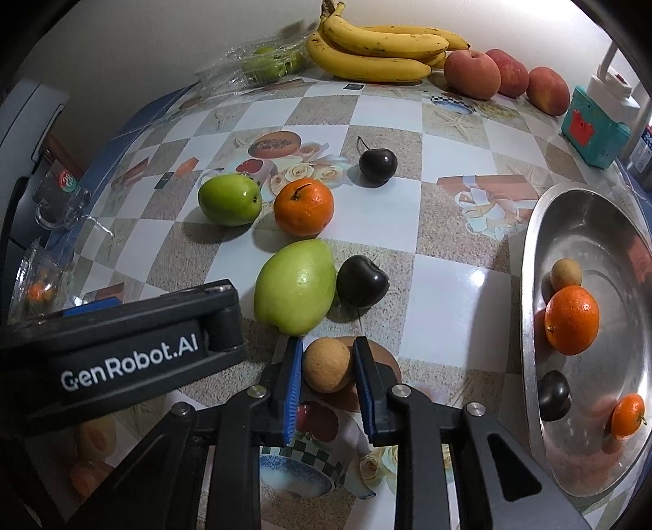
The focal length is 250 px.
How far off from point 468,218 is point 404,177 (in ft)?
0.183

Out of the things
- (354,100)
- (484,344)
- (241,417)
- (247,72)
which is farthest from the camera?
(247,72)

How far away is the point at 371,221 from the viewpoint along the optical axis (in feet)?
0.514

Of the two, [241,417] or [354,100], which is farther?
[354,100]

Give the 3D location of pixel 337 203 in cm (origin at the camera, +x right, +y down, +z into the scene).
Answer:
(0.9, -5.3, 16.6)

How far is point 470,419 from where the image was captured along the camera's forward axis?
0.193ft

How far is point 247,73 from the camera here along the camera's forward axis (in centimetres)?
26.6

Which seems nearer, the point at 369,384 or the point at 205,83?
the point at 369,384

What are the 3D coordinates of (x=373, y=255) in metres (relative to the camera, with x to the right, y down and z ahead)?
(0.029, -0.015, 0.148)

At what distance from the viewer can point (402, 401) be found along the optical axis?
71 mm

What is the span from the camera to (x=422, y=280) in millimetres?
137

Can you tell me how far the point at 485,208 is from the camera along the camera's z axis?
146 mm

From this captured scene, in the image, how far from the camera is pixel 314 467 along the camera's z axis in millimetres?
106

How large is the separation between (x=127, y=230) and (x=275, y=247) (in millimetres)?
192

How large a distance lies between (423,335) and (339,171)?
0.131 meters

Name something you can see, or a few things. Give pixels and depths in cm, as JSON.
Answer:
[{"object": "small tan fruit", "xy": [327, 365], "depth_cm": 10.6}, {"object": "steel tray", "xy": [534, 244], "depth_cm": 9.9}]

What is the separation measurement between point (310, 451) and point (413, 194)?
17.3 centimetres

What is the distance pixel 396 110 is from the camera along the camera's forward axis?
199 mm
